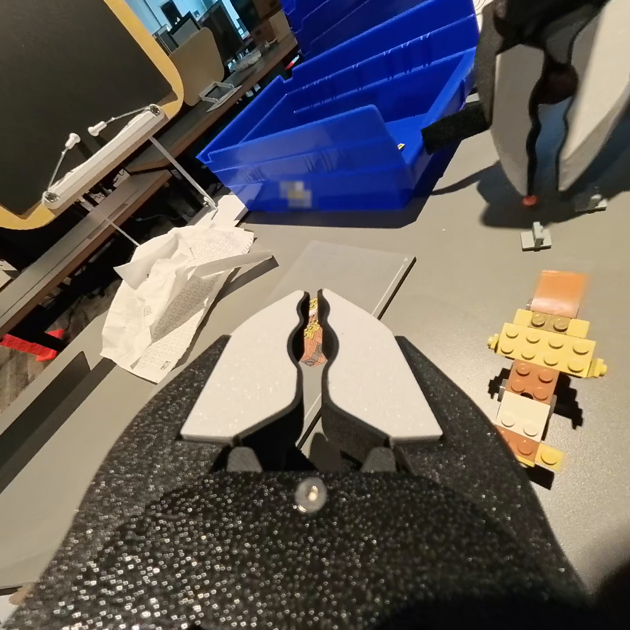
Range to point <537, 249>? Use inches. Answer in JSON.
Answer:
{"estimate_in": 7.4}
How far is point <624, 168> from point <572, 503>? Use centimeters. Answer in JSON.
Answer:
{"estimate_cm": 23.1}
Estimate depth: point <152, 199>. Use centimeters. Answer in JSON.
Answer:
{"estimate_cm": 151.5}
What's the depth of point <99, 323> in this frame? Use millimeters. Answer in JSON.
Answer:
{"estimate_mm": 460}
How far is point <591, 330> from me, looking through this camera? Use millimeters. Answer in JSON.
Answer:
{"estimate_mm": 148}
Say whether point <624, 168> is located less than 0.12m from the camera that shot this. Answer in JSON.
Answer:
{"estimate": false}
